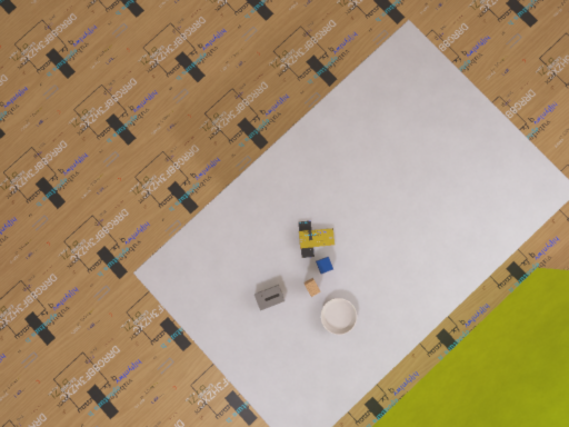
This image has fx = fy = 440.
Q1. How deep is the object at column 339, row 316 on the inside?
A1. roughly 17 millimeters

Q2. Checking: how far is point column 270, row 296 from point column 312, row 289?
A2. roughly 118 millimeters

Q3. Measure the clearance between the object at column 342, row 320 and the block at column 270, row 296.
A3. roughly 95 millimeters

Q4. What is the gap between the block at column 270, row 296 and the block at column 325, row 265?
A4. roughly 109 millimeters

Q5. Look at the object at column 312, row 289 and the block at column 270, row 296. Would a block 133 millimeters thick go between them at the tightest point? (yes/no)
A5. no

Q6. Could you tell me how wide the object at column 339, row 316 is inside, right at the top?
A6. roughly 87 millimeters

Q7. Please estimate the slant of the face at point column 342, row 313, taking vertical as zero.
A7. roughly 90 degrees

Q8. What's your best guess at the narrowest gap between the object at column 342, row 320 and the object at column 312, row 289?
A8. roughly 37 millimeters

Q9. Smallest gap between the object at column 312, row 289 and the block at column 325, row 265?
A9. roughly 22 millimeters

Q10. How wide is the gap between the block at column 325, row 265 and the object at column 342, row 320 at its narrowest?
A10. roughly 69 millimeters

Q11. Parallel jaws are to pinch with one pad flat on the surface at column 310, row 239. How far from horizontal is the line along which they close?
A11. roughly 82 degrees

